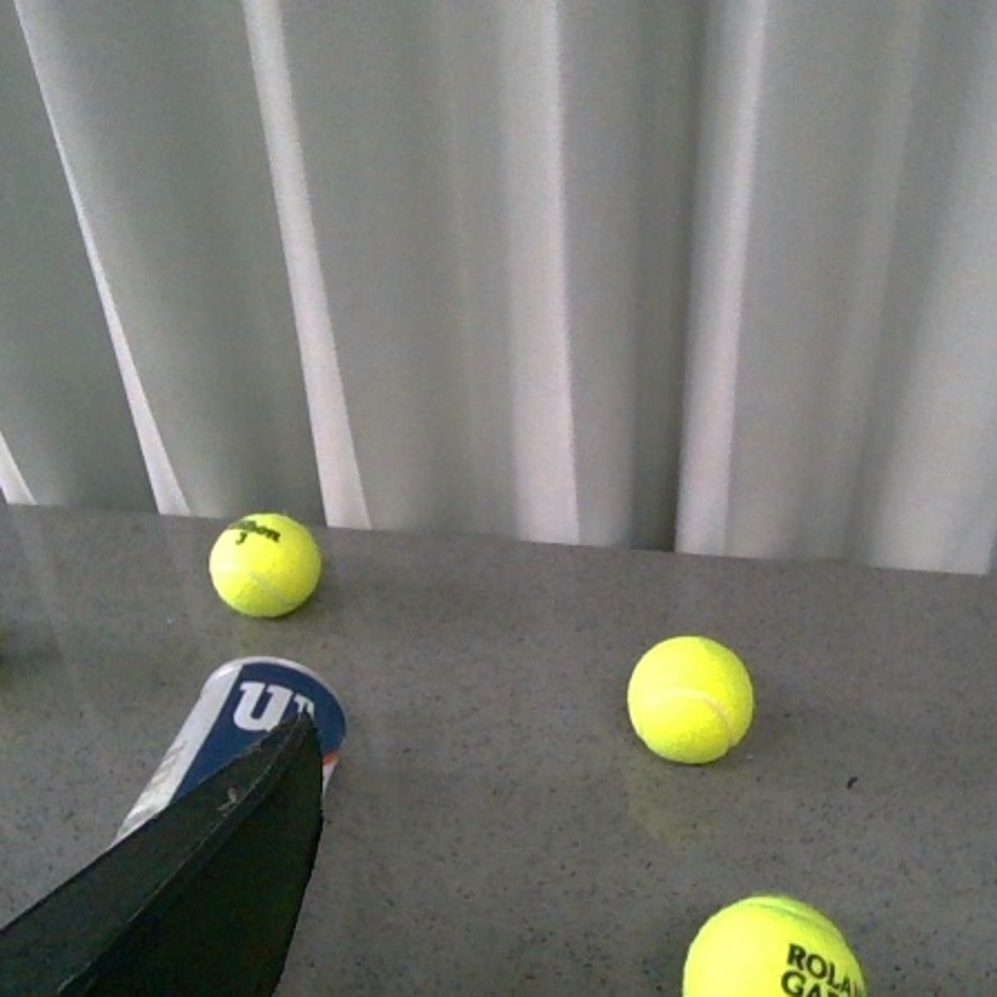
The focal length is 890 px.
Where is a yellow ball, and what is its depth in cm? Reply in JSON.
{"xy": [773, 984], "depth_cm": 30.4}
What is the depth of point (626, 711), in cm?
52.1
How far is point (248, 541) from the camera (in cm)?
56.6
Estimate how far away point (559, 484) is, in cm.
66.4
